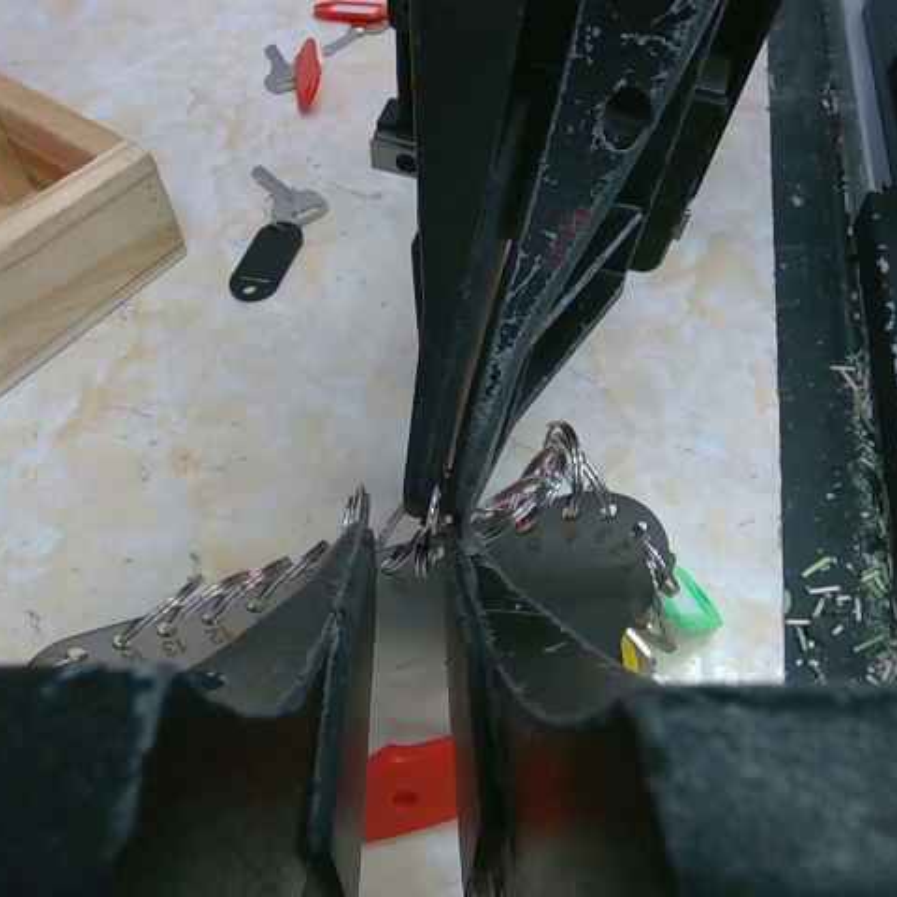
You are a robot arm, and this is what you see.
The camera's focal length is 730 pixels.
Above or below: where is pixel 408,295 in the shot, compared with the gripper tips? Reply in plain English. Pixel 408,295 appears above the gripper tips in the shot.
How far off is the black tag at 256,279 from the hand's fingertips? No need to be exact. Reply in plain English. Measured from the fingertips, the black tag at 256,279 is 8 inches away.
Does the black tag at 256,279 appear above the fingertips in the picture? Yes.
